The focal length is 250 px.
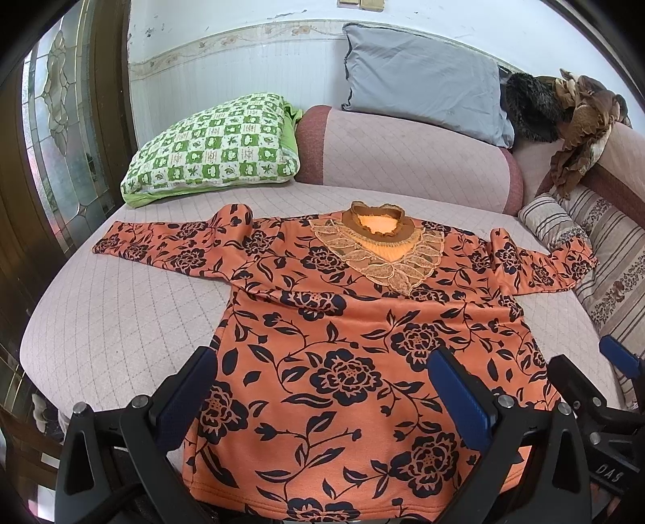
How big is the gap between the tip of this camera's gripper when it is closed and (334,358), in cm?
14.9

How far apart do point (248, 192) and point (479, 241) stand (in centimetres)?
57.2

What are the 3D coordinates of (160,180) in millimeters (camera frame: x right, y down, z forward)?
(-405, -245, 498)

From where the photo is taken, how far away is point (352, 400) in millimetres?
227

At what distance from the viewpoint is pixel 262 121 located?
1.816ft

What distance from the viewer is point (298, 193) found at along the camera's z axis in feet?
2.041

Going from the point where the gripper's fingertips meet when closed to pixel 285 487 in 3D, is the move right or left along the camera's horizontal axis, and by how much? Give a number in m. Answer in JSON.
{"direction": "left", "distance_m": 0.031}

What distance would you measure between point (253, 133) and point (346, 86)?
0.500 metres

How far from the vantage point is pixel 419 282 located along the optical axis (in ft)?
1.226

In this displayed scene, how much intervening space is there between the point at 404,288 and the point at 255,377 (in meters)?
0.245

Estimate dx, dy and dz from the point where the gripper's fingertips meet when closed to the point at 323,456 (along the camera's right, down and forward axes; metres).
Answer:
(0.003, 0.130, 0.054)

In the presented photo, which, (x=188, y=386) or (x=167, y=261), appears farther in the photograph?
(x=167, y=261)

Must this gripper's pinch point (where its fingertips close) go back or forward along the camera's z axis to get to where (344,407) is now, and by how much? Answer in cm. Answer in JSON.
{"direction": "forward", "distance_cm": 9.1}

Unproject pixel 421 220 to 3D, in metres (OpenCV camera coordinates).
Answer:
(0.221, -0.123, 0.500)

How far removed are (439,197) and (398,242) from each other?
0.393 metres

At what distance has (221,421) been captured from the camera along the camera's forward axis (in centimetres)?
20.2

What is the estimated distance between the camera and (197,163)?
0.514 meters

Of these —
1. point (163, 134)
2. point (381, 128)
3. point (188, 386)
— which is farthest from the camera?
point (381, 128)

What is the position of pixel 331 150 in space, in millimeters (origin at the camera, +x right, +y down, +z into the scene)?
(33, -382, 682)

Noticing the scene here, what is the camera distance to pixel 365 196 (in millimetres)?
641

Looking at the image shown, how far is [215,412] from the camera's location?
0.208 metres

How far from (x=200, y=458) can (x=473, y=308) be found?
1.228 feet

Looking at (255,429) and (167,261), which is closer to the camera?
(255,429)

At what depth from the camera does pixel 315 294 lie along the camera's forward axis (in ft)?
1.012

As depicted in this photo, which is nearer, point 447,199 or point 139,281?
point 139,281

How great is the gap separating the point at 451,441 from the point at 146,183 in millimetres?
775

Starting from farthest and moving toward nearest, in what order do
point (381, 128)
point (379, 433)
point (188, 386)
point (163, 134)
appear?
point (381, 128) → point (163, 134) → point (379, 433) → point (188, 386)
